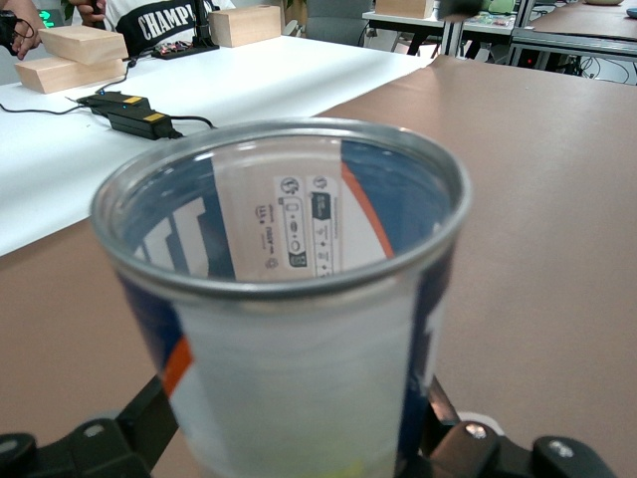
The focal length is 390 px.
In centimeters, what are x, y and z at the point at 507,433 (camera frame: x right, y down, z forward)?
(12.0, 12.3, 24.8)

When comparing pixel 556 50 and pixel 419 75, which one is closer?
pixel 419 75

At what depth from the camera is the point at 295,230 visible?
0.152 metres

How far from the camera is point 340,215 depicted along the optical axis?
147 mm

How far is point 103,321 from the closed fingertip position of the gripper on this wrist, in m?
0.230

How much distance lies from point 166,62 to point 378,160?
3.509ft

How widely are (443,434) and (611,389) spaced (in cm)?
23.8

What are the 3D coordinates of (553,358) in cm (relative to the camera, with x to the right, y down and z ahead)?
(17.9, 8.9, 29.4)

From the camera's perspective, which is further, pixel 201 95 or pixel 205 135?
pixel 201 95

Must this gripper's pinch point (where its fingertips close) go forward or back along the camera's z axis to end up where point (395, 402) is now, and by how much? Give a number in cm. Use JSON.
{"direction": "back", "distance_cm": 5.7}

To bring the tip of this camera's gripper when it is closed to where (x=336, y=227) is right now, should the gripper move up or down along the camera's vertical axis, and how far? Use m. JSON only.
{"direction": "up", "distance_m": 0.068}

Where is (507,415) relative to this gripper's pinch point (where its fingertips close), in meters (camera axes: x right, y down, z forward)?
(0.135, 0.054, 0.093)

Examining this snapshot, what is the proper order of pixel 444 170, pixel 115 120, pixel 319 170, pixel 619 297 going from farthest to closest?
pixel 115 120 > pixel 619 297 > pixel 319 170 > pixel 444 170

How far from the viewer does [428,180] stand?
0.123 meters

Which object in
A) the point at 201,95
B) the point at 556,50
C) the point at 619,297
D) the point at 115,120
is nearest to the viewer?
the point at 619,297

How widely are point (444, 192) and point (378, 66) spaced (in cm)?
97.2

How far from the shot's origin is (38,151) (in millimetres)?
585

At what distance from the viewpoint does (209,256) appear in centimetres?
14.0

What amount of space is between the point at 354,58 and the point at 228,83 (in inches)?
14.81

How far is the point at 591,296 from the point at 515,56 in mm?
1528

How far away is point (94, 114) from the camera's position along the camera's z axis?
70.8 centimetres

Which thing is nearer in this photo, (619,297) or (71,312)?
(71,312)

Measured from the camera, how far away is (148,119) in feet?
1.988

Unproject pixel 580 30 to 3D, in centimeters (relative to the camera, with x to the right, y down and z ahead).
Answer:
(99.9, -82.1, 147.7)

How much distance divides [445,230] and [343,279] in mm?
35

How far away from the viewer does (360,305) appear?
0.082 meters

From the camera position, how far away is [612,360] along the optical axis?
293 millimetres
